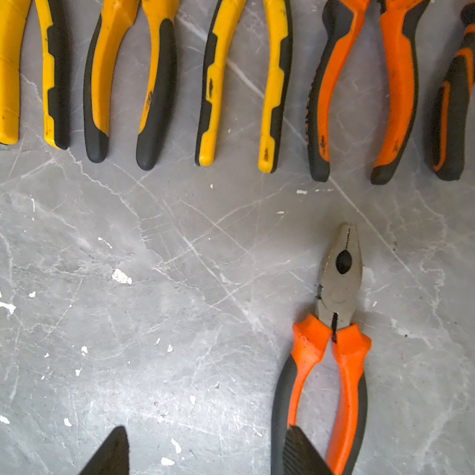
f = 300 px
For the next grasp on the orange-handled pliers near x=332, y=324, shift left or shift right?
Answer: Right!
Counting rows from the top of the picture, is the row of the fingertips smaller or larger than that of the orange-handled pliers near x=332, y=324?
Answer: The row number is larger for the fingertips.
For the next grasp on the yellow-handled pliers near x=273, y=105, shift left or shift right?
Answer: Right!
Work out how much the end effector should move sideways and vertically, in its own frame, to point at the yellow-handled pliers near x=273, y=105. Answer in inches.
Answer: To line the gripper up with the yellow-handled pliers near x=273, y=105 in its own frame, it should move 1.6 in to the right and 3.5 in up.
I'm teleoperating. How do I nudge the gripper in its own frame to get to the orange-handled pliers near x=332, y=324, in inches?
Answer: Go 3.1 in to the right, 0.8 in down and 3.5 in forward.
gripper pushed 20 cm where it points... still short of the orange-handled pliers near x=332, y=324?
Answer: no
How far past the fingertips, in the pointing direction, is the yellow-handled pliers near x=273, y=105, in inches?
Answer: 5.3 in from the fingertips.
